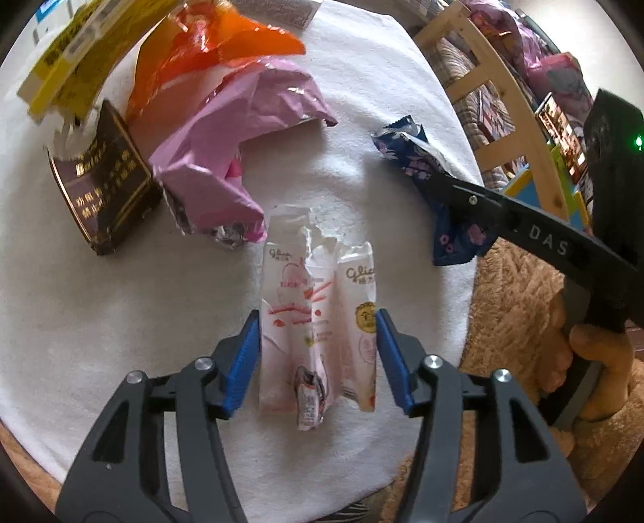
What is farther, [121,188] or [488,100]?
[488,100]

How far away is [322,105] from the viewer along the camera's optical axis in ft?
0.438

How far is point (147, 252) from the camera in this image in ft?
0.335

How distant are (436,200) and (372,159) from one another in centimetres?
5.4

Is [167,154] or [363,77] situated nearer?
[167,154]

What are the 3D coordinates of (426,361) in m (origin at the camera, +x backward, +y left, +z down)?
(-0.074, -0.036, 0.037)

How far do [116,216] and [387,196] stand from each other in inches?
6.47

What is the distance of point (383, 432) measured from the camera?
13.9 centimetres

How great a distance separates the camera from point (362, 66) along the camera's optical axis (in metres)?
0.184

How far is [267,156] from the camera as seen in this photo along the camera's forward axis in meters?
0.135

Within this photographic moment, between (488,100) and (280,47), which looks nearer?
(280,47)

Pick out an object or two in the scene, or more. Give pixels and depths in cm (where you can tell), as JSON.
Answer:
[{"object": "yellow packet", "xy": [68, 60]}, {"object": "pink bag", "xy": [226, 160], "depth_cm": 9.6}, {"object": "orange wrapper", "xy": [193, 60], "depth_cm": 7.6}, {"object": "dark brown box", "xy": [100, 181]}, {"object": "white towel", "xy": [120, 305], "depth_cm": 9.2}]

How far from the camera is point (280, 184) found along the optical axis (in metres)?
0.136

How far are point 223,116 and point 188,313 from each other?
0.305 feet

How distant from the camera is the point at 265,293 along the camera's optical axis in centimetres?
10.6

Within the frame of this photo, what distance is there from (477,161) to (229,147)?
434mm

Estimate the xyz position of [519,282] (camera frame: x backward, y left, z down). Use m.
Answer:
(-0.166, -0.176, 0.026)

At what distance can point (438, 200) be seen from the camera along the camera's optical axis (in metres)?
0.149
